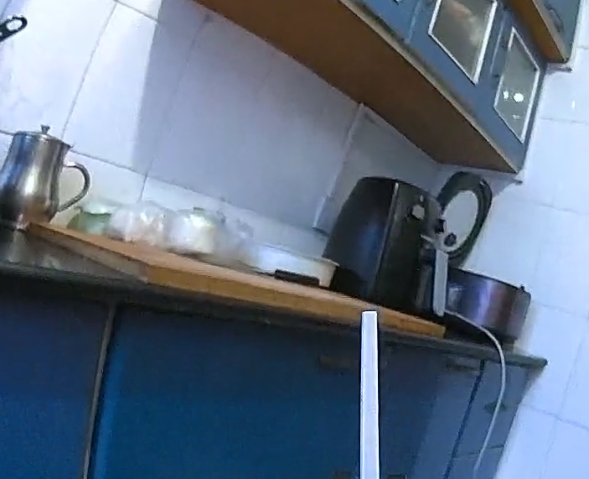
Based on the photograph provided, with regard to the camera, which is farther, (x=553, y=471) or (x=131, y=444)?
(x=553, y=471)

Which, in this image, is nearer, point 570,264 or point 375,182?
point 375,182

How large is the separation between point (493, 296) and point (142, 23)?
1033 millimetres

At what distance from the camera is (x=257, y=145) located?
117.8cm

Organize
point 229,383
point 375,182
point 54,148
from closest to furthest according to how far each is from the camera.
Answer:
point 229,383 → point 54,148 → point 375,182

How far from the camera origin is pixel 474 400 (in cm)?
105.0

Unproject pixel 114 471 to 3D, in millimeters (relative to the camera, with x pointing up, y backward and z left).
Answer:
(-220, -459, 188)

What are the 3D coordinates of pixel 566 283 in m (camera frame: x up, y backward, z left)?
(-0.100, -1.329, -0.771)

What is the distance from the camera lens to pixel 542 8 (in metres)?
1.253

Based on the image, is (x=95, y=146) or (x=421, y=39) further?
(x=421, y=39)

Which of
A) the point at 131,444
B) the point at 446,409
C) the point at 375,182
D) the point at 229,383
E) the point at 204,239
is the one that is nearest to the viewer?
the point at 131,444

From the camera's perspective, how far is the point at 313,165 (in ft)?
4.292

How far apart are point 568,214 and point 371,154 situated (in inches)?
23.75

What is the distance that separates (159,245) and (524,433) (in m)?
1.126

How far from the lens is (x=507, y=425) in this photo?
1.282 metres

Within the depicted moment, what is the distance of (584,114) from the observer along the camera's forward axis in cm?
140.9

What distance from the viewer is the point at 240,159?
1.155 meters

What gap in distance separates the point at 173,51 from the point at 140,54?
0.075 m

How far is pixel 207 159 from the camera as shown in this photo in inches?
42.98

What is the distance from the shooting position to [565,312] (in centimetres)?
131.0

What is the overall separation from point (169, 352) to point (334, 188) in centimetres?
93.4

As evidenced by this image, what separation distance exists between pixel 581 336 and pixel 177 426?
3.908 feet

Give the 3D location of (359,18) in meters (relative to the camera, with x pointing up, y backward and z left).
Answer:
(0.422, -0.914, -0.105)
